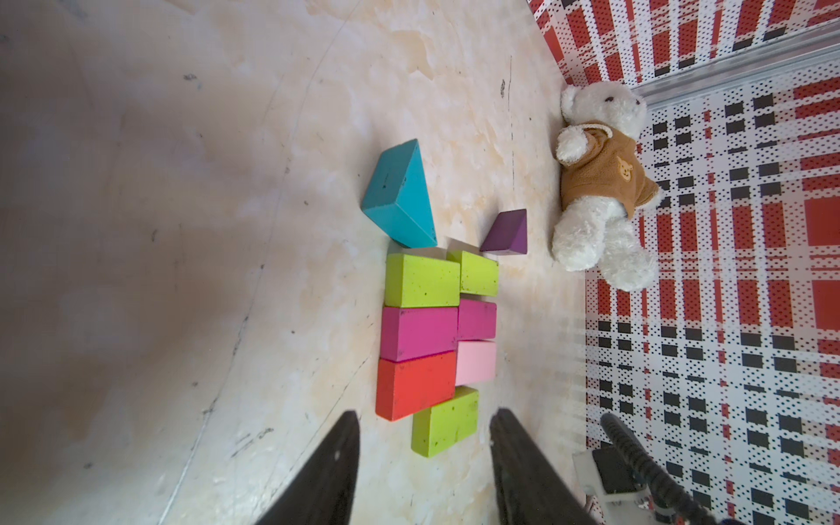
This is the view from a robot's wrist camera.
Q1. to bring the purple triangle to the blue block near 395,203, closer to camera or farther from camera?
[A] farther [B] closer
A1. B

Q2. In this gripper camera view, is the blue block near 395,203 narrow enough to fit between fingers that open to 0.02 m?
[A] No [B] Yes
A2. A

